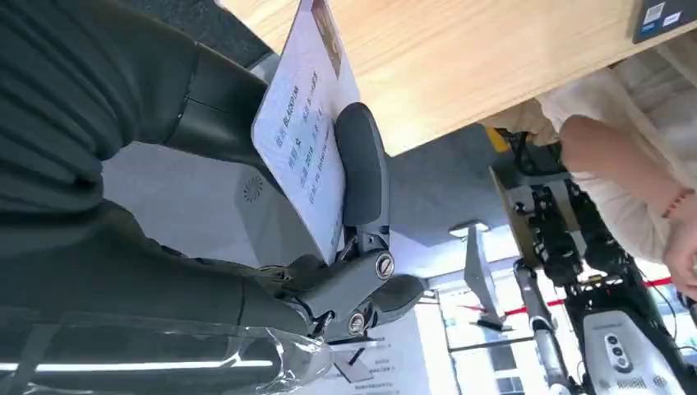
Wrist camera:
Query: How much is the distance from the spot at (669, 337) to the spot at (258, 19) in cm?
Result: 172
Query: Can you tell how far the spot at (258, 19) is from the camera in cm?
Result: 36
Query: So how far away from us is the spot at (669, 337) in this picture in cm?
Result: 129
